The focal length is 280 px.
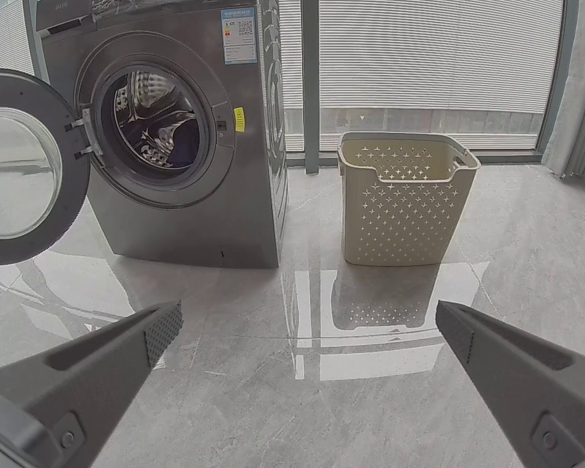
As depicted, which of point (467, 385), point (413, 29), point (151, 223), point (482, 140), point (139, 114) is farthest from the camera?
point (482, 140)

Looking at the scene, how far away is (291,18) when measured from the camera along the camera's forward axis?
93.1 centimetres

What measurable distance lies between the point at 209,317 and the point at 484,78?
158.3 centimetres

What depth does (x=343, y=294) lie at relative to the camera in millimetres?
792

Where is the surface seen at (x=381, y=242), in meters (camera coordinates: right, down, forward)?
(0.255, 0.031, 0.789)

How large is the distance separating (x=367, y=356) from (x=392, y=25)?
1250 millimetres

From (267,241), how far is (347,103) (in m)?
0.824

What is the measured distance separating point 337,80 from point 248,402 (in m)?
1.230

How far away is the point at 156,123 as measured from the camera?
2.179 feet

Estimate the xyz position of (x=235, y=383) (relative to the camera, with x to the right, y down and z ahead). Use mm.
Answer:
(-127, 345, 613)

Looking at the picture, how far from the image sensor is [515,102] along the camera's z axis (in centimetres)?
113.5

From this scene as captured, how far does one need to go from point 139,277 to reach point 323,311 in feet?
1.907

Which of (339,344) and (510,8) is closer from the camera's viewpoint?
(339,344)

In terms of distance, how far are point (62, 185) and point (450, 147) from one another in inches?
44.19

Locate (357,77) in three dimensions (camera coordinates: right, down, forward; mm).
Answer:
(302, -704, 1104)

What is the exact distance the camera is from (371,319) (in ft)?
2.371

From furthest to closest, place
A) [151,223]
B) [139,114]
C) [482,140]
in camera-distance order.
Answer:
[482,140], [151,223], [139,114]

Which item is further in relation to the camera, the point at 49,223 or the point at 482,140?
the point at 482,140

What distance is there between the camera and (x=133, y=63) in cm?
48.2

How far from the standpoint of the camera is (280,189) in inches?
32.95

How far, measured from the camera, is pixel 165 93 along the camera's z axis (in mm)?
603

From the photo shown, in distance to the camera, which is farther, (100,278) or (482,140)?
(482,140)

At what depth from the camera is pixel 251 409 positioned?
56.6 centimetres
